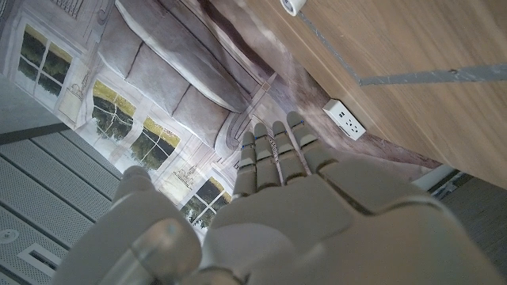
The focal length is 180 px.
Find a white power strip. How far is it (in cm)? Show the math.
Pixel: (335, 109)
Edges: (328, 102), (360, 136)
Size in the image = √((360 - 328)² + (136 - 102)²) = 47 px
Actual size ≈ 14.9 cm
Depth = focal length × actual size / size in the image = 180 × 14.9 / 47 = 57.1 cm
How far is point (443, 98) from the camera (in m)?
0.220
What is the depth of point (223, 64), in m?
0.623
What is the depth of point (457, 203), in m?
1.226
